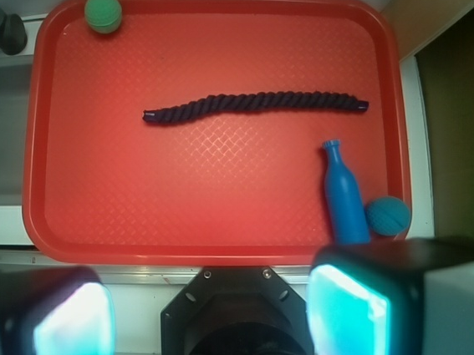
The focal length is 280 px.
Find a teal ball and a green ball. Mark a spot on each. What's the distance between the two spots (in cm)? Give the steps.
Teal ball: pixel (387, 215), depth ≈ 27.1 cm
Green ball: pixel (103, 13), depth ≈ 28.5 cm
Difference across the image ≈ 36.6 cm
Depth difference = 28.5 − 27.1 = 1.4 cm
Distance = √(difference across the image² + depth difference²) = √(36.6² + 1.4²) = 36.6 cm
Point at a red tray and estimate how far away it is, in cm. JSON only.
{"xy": [208, 201], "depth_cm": 29.8}
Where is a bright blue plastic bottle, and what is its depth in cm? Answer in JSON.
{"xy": [344, 198], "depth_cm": 27.4}
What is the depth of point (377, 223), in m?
0.276
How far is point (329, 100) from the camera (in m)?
0.296
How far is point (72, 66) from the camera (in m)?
0.306
